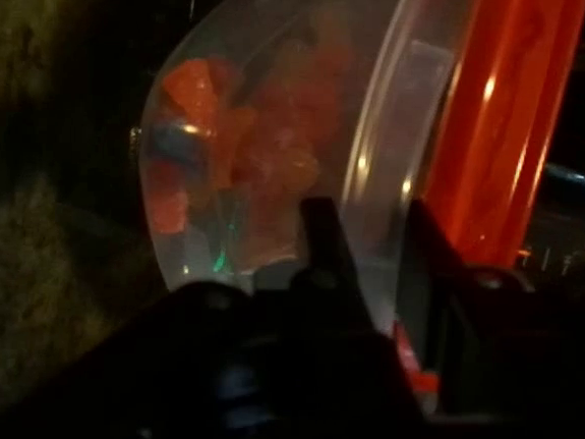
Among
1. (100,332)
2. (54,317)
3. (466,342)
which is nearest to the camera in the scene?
(466,342)

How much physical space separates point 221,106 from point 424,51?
0.058 m

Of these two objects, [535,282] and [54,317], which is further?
[535,282]

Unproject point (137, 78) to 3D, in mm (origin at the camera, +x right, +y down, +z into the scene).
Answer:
(-60, -54, 282)

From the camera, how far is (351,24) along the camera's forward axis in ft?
0.567

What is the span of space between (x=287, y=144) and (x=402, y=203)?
3.2 centimetres

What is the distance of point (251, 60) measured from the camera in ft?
0.621

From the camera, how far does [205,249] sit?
202 millimetres

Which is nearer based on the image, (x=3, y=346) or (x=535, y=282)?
(x=3, y=346)

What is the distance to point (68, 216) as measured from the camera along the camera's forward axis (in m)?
0.264

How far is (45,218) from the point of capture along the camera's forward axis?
25.1 cm

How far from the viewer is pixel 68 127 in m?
0.249

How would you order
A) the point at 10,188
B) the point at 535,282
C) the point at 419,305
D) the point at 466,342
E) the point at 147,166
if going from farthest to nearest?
the point at 535,282
the point at 10,188
the point at 147,166
the point at 419,305
the point at 466,342

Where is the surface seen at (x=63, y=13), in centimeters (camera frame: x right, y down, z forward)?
(-7.3, -6.6, 23.0)

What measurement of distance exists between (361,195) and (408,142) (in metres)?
0.015

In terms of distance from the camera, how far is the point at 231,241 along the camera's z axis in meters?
0.192

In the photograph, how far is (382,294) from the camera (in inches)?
6.59

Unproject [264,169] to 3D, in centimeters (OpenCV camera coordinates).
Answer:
(-0.7, -1.2, 17.9)

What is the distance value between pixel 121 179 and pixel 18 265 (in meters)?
0.063

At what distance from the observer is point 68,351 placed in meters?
0.290

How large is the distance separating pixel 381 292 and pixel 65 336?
0.161 meters

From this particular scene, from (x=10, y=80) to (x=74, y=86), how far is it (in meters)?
0.032

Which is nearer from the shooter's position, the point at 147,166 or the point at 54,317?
the point at 147,166
